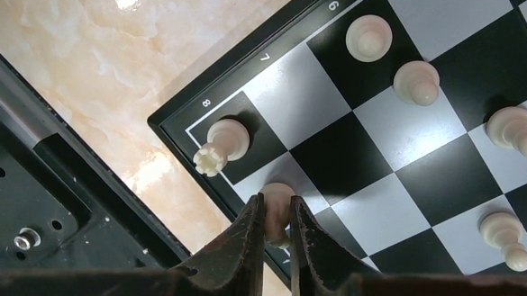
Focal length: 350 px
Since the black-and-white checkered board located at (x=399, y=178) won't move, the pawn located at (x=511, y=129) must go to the left in the image to meet it.
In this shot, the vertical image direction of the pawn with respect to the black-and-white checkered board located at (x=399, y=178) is up.
